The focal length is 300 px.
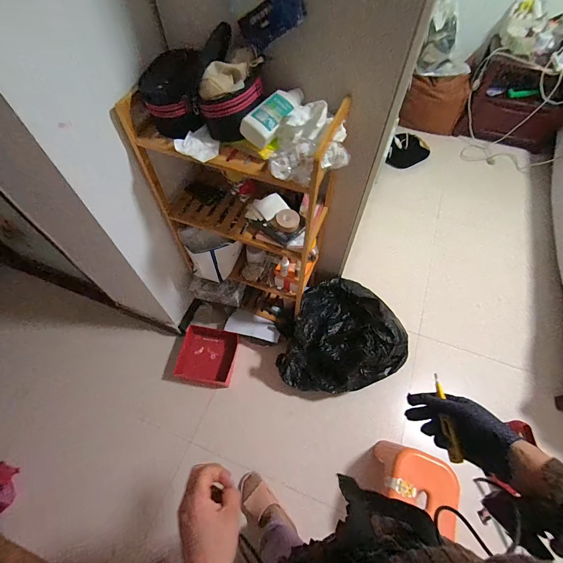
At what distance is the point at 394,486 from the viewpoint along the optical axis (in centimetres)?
102.7

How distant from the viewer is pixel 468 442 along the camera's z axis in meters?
0.442

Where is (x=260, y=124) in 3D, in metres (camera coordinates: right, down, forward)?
(-0.048, -0.362, 0.696)

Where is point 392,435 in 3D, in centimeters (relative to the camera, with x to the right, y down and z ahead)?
(51.4, 71.6, 140.3)

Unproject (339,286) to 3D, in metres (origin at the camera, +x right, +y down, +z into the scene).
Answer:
(0.286, 0.022, 1.486)

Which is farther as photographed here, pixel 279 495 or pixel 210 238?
pixel 279 495

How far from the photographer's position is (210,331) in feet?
5.094

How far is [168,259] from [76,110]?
633mm

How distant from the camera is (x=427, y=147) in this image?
7.890ft

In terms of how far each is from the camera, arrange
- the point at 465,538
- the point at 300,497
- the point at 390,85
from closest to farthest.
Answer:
the point at 390,85
the point at 465,538
the point at 300,497

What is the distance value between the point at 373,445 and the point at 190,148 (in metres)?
1.423

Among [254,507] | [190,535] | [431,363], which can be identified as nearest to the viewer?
[190,535]

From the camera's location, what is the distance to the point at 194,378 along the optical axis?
58.39 inches

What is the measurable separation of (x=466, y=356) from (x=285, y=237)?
123.0cm

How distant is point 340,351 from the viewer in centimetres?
134.3

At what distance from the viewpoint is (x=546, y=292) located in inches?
68.68

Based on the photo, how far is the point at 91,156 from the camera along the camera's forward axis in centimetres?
73.6

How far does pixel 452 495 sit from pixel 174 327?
4.246ft

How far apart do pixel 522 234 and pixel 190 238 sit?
90.04 inches

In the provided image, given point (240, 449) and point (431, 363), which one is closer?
point (240, 449)

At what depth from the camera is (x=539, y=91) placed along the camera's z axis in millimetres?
2039

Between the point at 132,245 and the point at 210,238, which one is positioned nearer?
the point at 132,245

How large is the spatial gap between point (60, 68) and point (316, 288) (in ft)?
3.841
